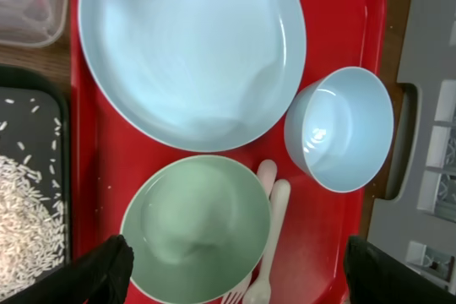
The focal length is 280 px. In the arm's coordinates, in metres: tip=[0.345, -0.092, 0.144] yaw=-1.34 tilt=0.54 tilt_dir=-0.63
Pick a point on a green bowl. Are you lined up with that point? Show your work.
Green bowl: at (197, 220)
Where the gripper would land: (163, 172)
Error right in the image ≈ 0.031 m
Error up in the image ≈ -0.047 m
Image right, in the arm's axes = (cos(yaw), sin(yaw)) = (cos(-1.34), sin(-1.34)) = (0.229, -0.973)
Image up, in the arm's axes = (-sin(yaw), cos(yaw)) = (0.973, 0.229)
Move = error right × image right + error up × image up = 0.031 × (0.229, -0.973) + (-0.047) × (0.973, 0.229) = (-0.039, -0.041) m
Goal = tip + move = (0.345, -0.092) + (-0.039, -0.041) = (0.306, -0.133) m
Length of the move = √((-0.039)² + (-0.041)²) = 0.057 m
Lined up (within 0.02 m)? 0.057 ≥ 0.02, so no
